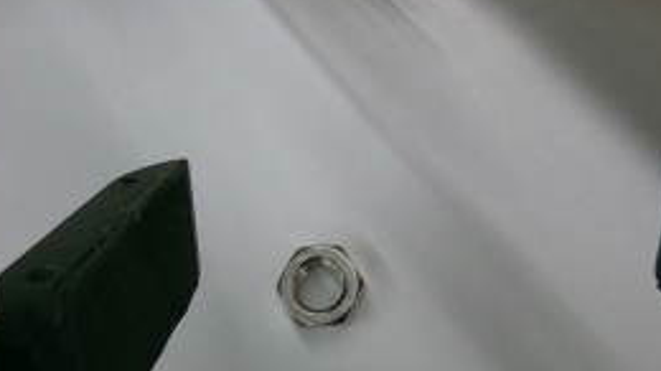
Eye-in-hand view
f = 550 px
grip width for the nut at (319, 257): 22 mm
